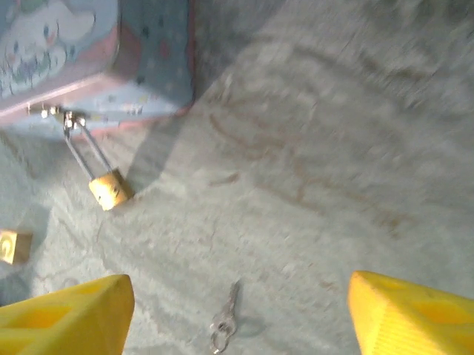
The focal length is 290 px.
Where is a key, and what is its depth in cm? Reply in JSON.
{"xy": [224, 323], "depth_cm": 18.5}
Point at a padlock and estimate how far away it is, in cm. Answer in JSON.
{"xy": [109, 188], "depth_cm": 22.2}
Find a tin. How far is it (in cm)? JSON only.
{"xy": [151, 82], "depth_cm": 18.1}
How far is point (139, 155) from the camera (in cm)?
23.6
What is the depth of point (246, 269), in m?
0.18
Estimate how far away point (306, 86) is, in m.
0.18
